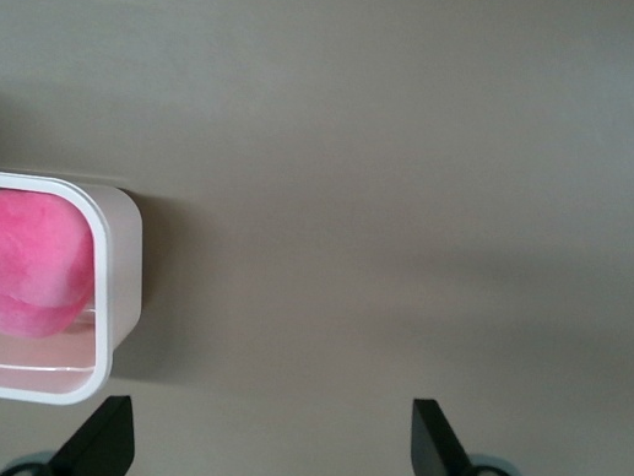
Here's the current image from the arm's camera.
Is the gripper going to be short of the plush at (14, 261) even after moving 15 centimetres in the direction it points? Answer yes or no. yes
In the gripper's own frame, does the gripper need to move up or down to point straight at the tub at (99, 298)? down
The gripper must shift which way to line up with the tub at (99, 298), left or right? left
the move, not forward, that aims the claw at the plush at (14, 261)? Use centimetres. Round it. 28 centimetres left, then 0 centimetres up
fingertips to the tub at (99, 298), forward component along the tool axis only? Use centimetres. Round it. 29 centimetres
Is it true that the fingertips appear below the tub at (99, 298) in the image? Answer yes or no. yes
